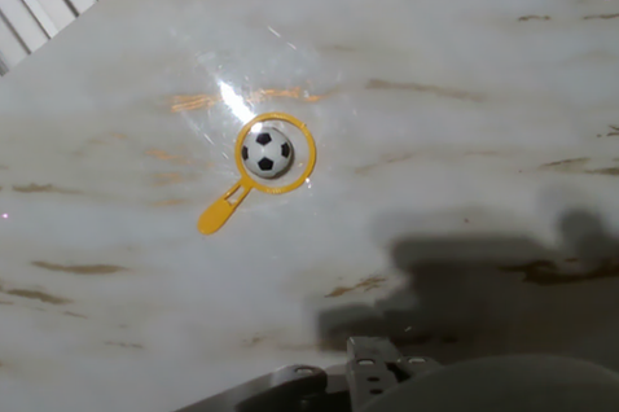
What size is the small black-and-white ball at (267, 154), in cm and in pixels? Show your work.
Actual size ≈ 3.6 cm
Edges: (249, 135), (285, 172)
Size in pixels = √((285 - 249)² + (172 - 135)²) = 52 px
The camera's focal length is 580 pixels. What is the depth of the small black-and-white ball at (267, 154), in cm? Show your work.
Distance = focal length × actual size / size in pixels = 580 × 3.6 / 52 = 40.2 cm
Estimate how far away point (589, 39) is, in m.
0.417
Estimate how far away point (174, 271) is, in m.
0.447
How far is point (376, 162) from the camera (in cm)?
43.2
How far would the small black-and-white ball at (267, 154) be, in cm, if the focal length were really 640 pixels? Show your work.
Distance = focal length × actual size / size in pixels = 640 × 3.6 / 52 = 44.3 cm
